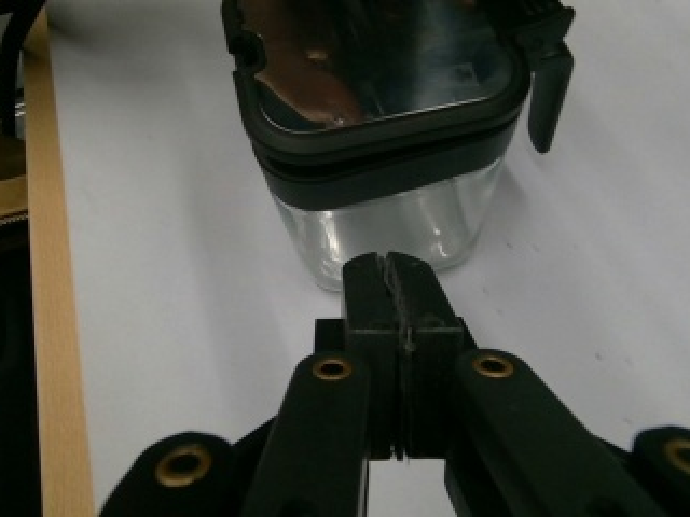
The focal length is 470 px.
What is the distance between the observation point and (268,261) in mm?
200

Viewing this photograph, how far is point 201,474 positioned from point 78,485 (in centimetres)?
15.0

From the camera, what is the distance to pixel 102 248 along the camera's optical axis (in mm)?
211

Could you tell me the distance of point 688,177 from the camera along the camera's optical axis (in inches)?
7.75

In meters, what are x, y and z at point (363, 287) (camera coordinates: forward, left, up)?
(0.093, -0.004, -0.006)

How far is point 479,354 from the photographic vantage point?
2.90 inches

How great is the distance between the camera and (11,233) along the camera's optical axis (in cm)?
26.0

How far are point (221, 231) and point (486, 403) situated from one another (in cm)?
16.7

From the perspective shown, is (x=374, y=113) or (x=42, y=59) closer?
(x=374, y=113)

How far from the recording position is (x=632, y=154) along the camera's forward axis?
0.20 metres

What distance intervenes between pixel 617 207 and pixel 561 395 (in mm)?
84

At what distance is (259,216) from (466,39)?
12.0cm

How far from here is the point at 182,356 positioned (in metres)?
0.18

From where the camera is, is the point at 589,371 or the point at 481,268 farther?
the point at 481,268

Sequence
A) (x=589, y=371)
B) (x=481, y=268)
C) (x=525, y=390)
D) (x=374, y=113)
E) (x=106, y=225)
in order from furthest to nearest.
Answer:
(x=106, y=225) → (x=481, y=268) → (x=589, y=371) → (x=374, y=113) → (x=525, y=390)

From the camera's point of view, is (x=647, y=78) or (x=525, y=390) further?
(x=647, y=78)

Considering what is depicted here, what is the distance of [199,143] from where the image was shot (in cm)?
23.3

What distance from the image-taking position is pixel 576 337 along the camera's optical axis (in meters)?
0.17

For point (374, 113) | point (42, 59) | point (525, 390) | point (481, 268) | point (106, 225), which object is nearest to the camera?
point (525, 390)

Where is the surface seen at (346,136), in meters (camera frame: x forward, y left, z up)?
(0.109, 0.000, 0.028)

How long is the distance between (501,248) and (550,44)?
0.08 m

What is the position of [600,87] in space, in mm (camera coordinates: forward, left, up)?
(222, -122, 82)

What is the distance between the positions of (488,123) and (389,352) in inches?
2.55
